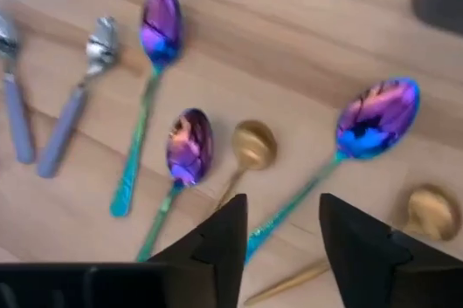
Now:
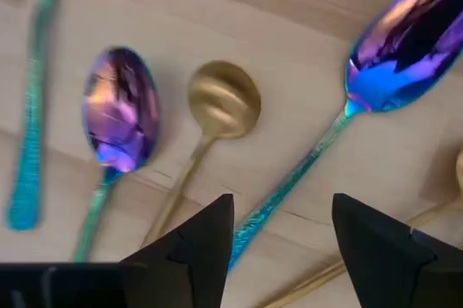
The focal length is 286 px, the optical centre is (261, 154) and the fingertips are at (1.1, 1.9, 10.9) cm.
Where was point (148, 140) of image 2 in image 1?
[204, 165]
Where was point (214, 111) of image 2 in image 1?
[247, 151]
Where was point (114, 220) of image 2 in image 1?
[174, 216]
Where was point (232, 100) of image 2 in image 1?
[259, 145]
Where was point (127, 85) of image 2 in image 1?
[195, 133]
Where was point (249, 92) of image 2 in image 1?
[270, 140]
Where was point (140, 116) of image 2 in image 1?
[201, 152]
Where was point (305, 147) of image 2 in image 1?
[306, 179]
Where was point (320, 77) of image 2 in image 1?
[319, 132]
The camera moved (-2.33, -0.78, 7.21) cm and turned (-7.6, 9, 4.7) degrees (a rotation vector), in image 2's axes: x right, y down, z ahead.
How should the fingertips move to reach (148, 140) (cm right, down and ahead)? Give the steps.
Match in image 1: (204, 165)
Lens distortion: small
Without the rotation = (204, 165) rotated by (7.6, -9, -4.7) degrees = (155, 133)
Parallax in x = 155 − 148 = 7 px, too small to triangulate
Depth by eye ≈ 14.1 cm
Right of the camera = (x − centre x) × depth / focal length = (148 − 261) × 14.1 / 286 = -5.6 cm
Down from the camera = (y − centre y) × depth / focal length = (140 − 154) × 14.1 / 286 = -0.7 cm
Offset = (right, down, depth) − fingertips = (-5.6, -0.7, 14.1) − (1.1, 1.9, 10.9) = (-6.7, -2.6, 3.2) cm
If I closed now, would that point be between the fingertips? no
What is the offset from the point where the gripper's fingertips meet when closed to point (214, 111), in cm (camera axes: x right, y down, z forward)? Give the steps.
Match in image 1: (247, 151)
Lens distortion: small
Without the rotation = (247, 151) rotated by (7.6, -9, -4.7) degrees = (199, 115)
Parallax in x = 199 − 214 = -15 px
Pixels from centre = 199 − 261 = -62 px
Depth = (focal length × move right − pixels from centre × move ahead) / parallax = (286 × (-2.33) − (-62) × 7.21) / (-15) = (-666.38 − (-447.02)) / (-15) = -219.36 / (-15) = 14.6 cm
Right of the camera = (x − centre x) × depth / focal length = (214 − 261) × 14.6 / 286 = -2.4 cm
Down from the camera = (y − centre y) × depth / focal length = (111 − 154) × 14.6 / 286 = -2.2 cm
Offset = (right, down, depth) − fingertips = (-2.4, -2.2, 14.6) − (1.1, 1.9, 10.9) = (-3.5, -4.1, 3.7) cm
If I closed now, would that point be between the fingertips? no
